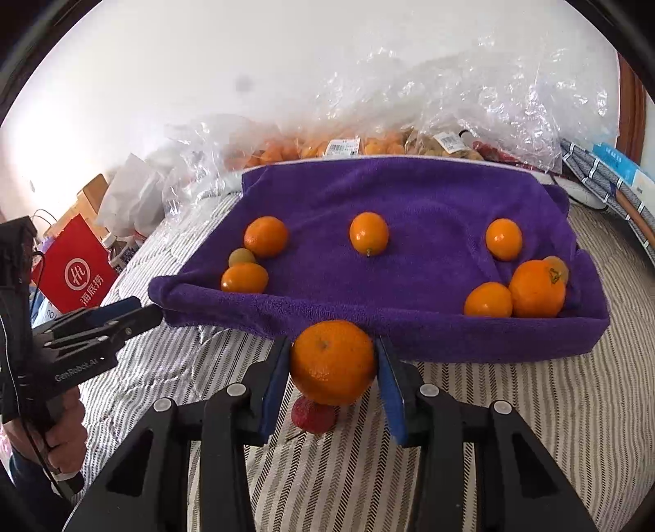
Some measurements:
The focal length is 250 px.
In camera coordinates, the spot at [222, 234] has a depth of 22.5 cm.
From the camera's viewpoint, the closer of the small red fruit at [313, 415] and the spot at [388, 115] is the small red fruit at [313, 415].
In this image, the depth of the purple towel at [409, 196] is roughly 25.0 cm.
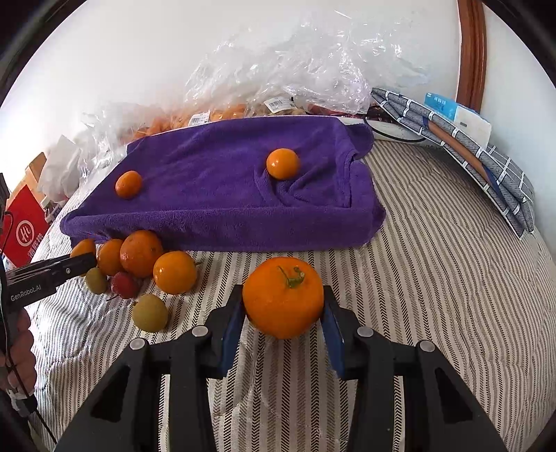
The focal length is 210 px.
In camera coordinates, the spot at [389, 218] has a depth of 18.1 cm.
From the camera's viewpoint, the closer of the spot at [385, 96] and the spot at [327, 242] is the spot at [327, 242].
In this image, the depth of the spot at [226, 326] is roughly 8.1 cm.
